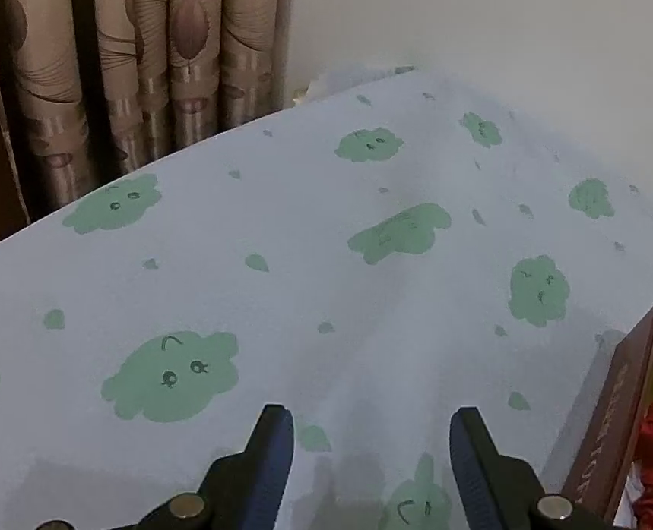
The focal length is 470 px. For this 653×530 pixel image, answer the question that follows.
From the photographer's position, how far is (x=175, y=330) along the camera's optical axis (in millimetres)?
213

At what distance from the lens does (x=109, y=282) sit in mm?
226

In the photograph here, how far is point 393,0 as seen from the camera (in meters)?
0.51

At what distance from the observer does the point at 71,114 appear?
0.50 meters

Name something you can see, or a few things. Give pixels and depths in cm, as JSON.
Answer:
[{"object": "cloud-print tablecloth", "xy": [226, 262], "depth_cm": 25.0}]

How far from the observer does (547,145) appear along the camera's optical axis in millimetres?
423

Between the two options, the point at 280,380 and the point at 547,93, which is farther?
the point at 547,93

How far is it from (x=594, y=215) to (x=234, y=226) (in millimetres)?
295

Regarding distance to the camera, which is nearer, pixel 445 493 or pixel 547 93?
pixel 445 493

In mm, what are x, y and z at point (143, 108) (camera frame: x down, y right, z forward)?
(-218, -257, 591)

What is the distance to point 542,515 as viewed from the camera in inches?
2.63

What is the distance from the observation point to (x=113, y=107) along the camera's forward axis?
1.787 ft

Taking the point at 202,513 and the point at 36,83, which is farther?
the point at 36,83

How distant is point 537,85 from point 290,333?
39.9 cm

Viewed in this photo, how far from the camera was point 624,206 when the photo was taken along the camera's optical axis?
371 millimetres

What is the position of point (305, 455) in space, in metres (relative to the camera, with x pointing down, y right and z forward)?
(0.077, -0.010, 0.179)

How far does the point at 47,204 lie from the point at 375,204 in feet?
1.60

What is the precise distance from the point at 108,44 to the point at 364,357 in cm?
49.7
